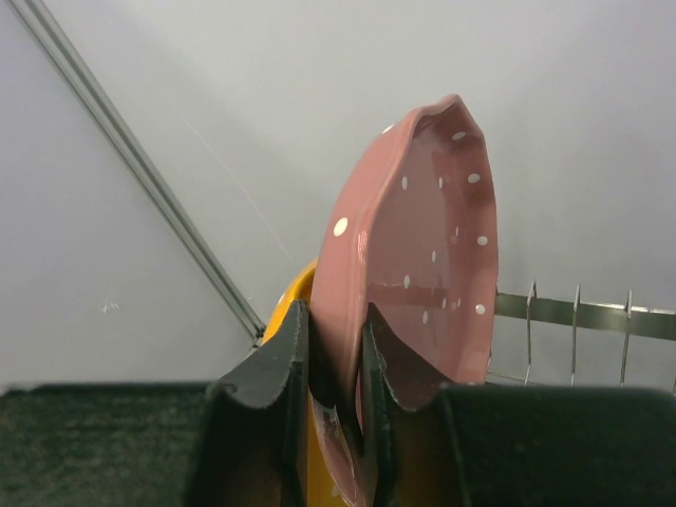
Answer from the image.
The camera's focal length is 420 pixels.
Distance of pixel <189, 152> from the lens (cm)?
Roughly 62.5 cm.
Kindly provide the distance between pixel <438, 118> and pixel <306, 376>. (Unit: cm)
Roughly 14.0 cm.
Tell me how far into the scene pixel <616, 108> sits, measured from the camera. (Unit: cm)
Roughly 31.0 cm.
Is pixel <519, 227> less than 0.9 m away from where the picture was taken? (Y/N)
Y.
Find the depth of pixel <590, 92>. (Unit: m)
Roughly 0.311 m.
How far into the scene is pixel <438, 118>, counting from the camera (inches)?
Roughly 7.2 in.
